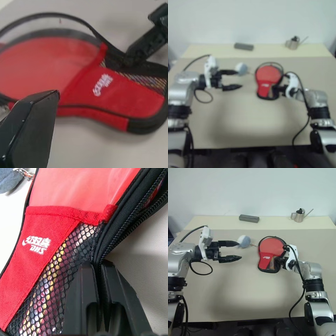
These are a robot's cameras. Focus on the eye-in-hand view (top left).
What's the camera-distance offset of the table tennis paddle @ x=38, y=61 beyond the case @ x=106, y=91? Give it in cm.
7.0 centimeters.
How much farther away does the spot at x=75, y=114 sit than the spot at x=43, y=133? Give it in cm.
18.8 centimeters.
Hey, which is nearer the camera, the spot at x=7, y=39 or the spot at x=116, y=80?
The spot at x=116, y=80.
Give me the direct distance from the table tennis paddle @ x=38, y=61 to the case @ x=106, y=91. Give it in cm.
12.6 centimeters.
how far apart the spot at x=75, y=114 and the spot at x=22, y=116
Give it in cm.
20.2 centimeters.
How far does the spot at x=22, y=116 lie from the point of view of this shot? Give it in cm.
7.3 centimeters.
